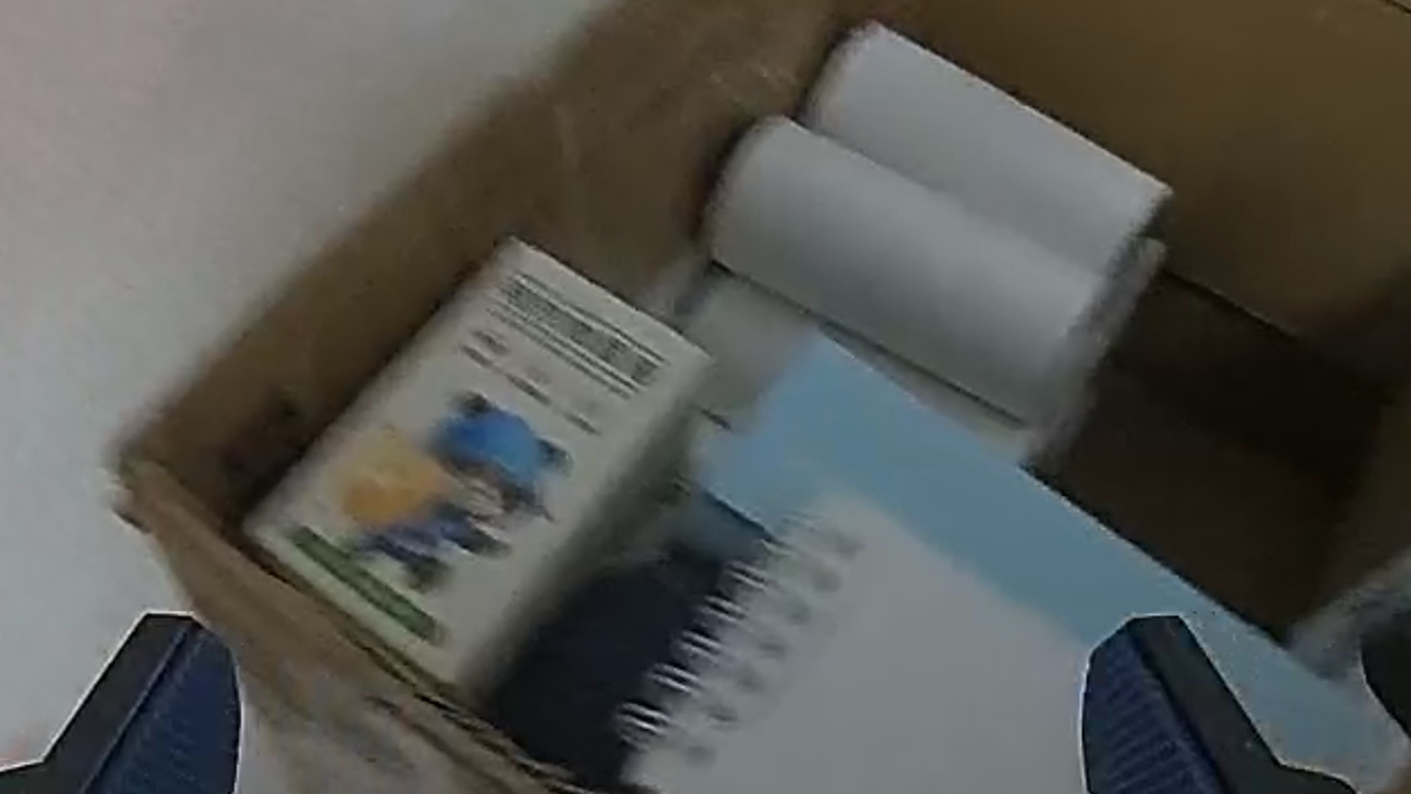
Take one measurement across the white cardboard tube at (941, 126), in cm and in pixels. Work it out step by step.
Physical span ≈ 9.6 cm
Opposite edges: (827, 65), (1145, 235)
Span in pixels = √((1145 − 827)² + (235 − 65)²) = 361 px
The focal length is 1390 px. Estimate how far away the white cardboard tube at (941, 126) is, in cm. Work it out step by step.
Distance = focal length × physical span ÷ span in pixels = 1390 × 9.6 ÷ 361 = 37.0 cm
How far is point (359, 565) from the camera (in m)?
0.227
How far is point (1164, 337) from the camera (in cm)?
42.8
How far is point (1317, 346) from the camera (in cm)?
39.8
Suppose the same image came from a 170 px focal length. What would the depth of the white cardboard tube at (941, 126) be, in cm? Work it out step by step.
Distance = focal length × physical span ÷ span in pixels = 170 × 9.6 ÷ 361 = 4.5 cm
